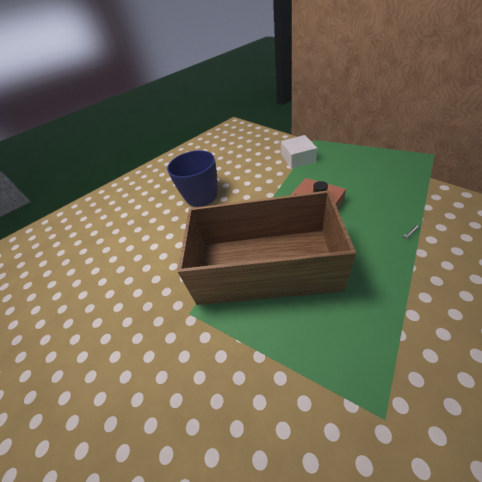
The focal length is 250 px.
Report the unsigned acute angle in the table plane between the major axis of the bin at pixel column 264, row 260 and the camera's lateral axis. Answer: around 1°
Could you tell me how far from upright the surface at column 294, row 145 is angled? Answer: around 90°
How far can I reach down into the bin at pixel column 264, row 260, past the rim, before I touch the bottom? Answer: around 84 millimeters
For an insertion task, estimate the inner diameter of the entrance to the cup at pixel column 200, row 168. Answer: around 93 millimeters
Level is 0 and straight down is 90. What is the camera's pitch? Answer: around 47°
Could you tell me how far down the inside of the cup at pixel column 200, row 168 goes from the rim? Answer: around 77 millimeters
